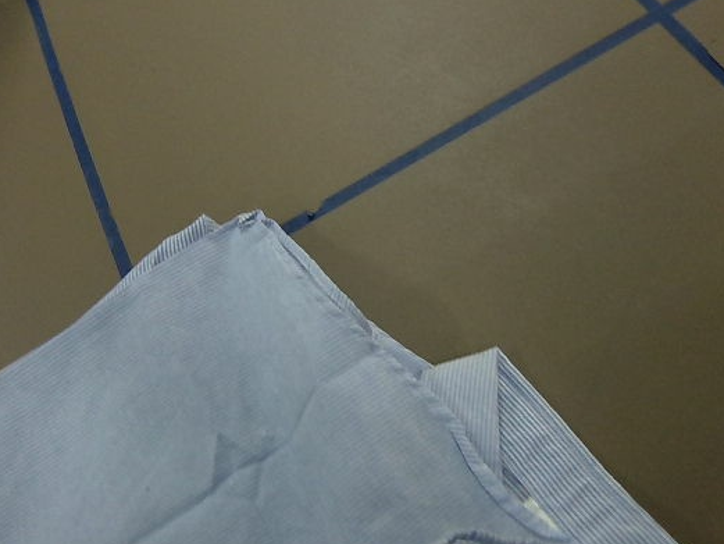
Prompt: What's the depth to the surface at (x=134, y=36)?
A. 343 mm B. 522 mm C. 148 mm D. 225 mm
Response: B. 522 mm

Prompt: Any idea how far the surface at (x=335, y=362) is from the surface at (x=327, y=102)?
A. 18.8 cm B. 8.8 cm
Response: A. 18.8 cm

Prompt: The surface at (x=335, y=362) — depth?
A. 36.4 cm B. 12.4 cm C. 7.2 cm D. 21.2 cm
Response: A. 36.4 cm

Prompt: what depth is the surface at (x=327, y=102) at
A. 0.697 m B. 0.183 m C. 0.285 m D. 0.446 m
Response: D. 0.446 m

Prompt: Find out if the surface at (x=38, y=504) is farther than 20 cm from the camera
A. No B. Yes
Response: B. Yes

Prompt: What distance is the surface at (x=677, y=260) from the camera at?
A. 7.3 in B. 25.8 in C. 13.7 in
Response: C. 13.7 in

